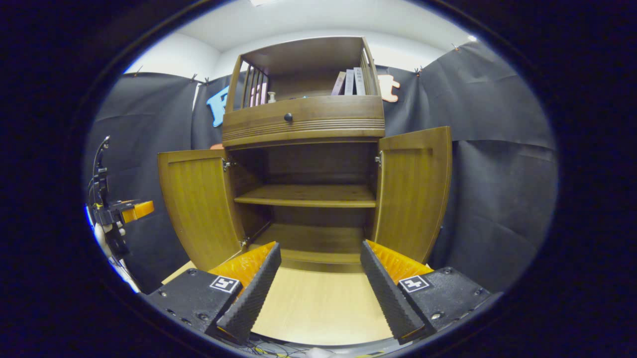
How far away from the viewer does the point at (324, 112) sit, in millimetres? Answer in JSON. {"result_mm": 420}
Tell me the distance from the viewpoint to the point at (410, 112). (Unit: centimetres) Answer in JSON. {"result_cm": 89.2}
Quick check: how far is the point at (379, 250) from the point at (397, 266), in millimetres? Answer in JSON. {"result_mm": 32}
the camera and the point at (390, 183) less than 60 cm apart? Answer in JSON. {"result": true}
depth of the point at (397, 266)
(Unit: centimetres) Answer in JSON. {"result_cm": 9.2}
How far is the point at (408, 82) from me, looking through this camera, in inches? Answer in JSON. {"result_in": 33.1}
